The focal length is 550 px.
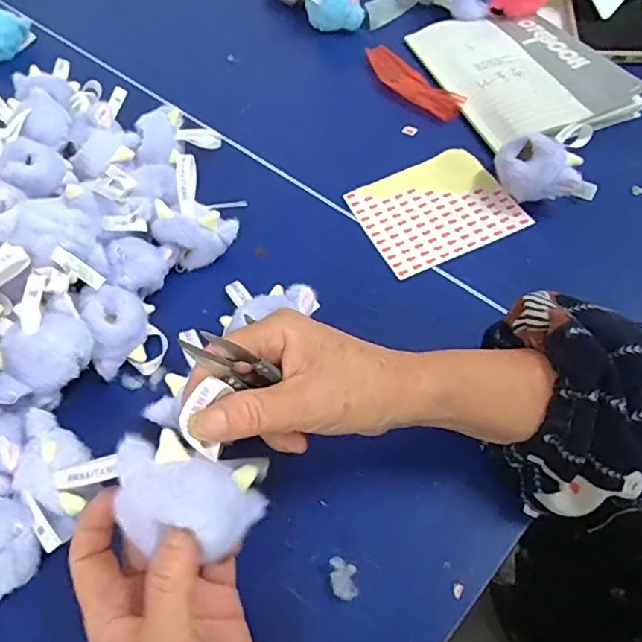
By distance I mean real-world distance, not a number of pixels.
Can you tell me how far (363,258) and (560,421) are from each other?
20.1cm

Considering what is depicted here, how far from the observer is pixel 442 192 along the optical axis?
0.464 meters

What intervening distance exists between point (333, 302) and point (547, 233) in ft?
0.590

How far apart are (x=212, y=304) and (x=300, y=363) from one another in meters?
0.178

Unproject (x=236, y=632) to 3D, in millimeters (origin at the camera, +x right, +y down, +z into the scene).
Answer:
(-42, 153, 274)

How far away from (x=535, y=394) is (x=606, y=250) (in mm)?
202

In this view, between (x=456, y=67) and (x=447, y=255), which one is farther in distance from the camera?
(x=456, y=67)

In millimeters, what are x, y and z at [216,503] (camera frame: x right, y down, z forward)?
(-47, 81, 247)

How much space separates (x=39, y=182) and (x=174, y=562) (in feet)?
1.055

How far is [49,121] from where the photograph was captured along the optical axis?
0.470m

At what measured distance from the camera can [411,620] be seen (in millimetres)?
305

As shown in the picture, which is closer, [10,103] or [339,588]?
[339,588]

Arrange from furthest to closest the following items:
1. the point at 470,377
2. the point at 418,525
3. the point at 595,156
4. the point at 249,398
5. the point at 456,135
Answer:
the point at 456,135 → the point at 595,156 → the point at 418,525 → the point at 470,377 → the point at 249,398

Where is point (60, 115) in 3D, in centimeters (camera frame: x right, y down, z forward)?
(-23.2, -18.3, 47.6)

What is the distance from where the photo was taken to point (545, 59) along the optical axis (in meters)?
0.521

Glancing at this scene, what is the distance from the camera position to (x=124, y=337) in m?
0.380

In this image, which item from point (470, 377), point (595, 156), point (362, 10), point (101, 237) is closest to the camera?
point (470, 377)

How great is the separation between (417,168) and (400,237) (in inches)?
2.92

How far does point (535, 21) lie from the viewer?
0.565 meters

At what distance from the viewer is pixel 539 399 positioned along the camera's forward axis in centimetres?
28.9

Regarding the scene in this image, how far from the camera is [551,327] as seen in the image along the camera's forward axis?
0.968ft

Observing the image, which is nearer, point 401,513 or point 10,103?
point 401,513

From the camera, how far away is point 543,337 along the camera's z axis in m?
0.301
